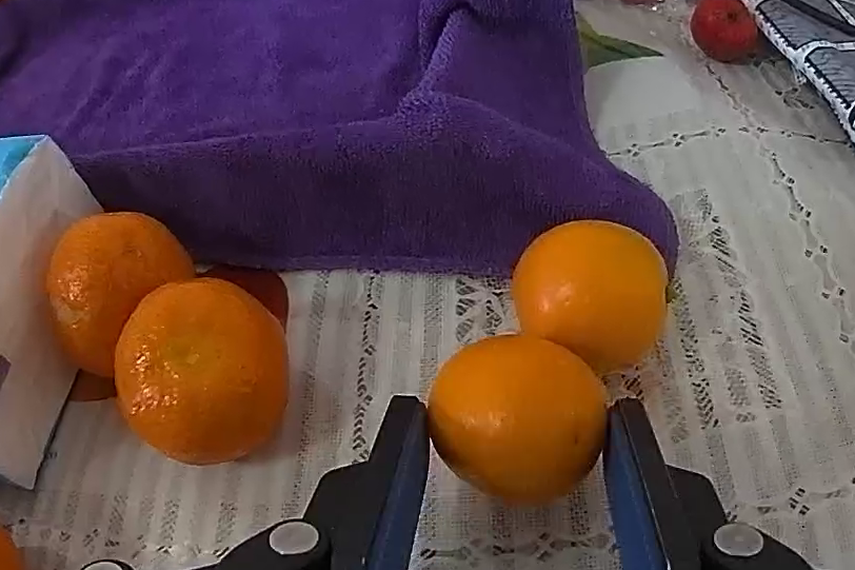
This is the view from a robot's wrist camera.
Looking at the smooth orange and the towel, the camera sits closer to the smooth orange.
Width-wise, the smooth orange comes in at 32 mm.
